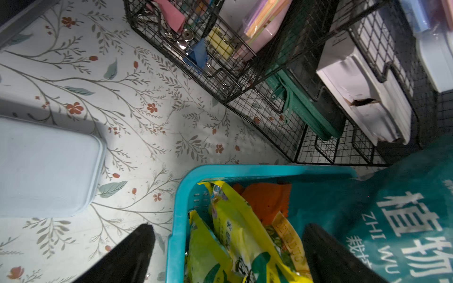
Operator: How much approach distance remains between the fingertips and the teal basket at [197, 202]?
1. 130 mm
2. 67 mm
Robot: 1
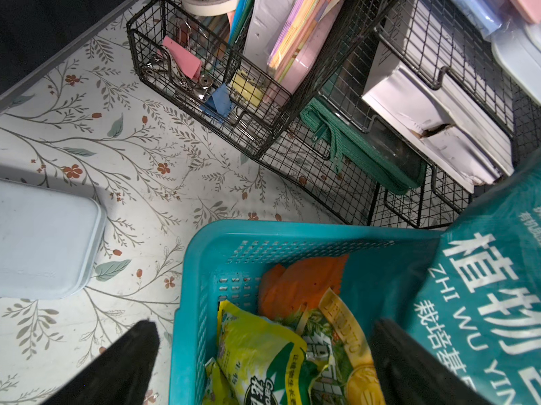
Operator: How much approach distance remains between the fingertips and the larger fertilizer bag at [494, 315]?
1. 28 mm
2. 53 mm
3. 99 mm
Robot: 1
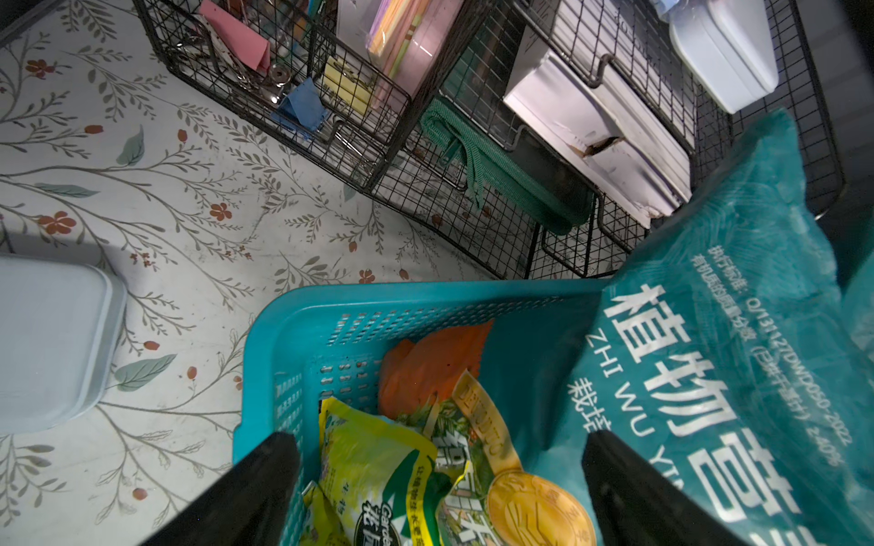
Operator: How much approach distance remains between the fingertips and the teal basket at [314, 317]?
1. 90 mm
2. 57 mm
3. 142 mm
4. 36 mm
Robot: 1
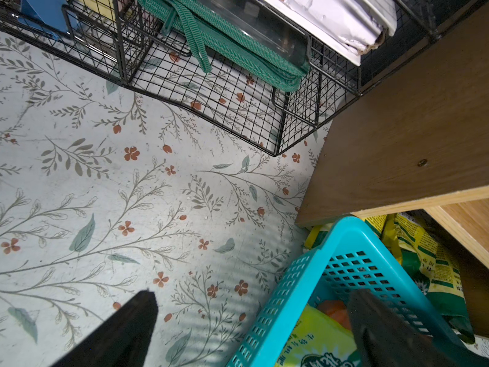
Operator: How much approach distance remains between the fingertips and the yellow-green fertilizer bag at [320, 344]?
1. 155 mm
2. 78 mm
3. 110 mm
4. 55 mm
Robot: 4
